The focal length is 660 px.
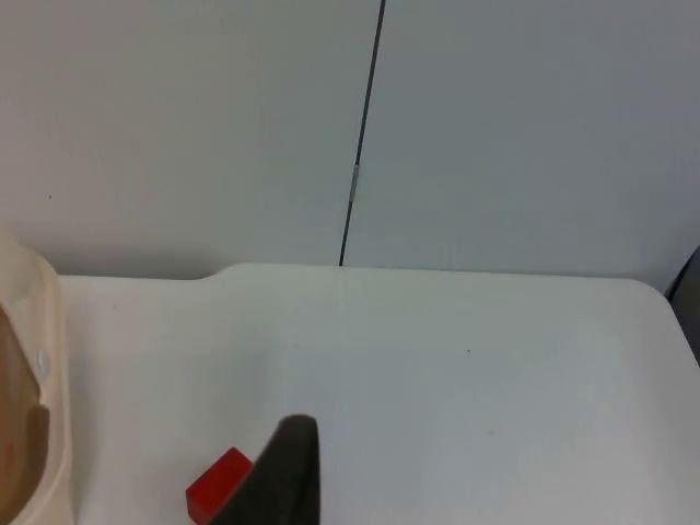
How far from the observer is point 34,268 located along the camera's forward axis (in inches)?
19.53

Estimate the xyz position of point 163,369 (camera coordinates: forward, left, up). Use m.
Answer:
(0.625, 0.173, -0.082)

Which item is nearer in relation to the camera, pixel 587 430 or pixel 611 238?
pixel 587 430

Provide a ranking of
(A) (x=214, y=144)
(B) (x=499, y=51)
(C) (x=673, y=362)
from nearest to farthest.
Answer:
(B) (x=499, y=51), (A) (x=214, y=144), (C) (x=673, y=362)

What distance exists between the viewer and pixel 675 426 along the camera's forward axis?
2.133ft

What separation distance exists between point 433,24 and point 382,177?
15.9 centimetres

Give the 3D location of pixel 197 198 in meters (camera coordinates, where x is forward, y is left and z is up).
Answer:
(0.658, 0.149, 0.082)

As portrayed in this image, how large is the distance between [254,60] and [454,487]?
39.8 cm

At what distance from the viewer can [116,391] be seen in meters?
0.60

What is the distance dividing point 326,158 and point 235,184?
9.3 centimetres

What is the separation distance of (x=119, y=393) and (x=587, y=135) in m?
0.49

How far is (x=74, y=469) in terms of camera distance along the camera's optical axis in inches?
21.69

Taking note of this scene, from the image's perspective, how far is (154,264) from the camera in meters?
0.72

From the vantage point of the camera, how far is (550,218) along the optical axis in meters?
0.71

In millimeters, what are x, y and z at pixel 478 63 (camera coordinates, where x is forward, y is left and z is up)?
(565, -109, 184)

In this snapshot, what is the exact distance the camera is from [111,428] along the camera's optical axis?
57.9 cm

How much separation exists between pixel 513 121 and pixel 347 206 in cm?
17.9

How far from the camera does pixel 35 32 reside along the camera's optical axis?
522mm

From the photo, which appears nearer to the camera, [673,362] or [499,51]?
[499,51]

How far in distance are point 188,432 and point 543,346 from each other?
36.6cm

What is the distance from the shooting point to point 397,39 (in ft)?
1.78

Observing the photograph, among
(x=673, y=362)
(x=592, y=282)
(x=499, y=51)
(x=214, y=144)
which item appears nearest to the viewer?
(x=499, y=51)

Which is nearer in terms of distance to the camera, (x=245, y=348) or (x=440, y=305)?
(x=245, y=348)
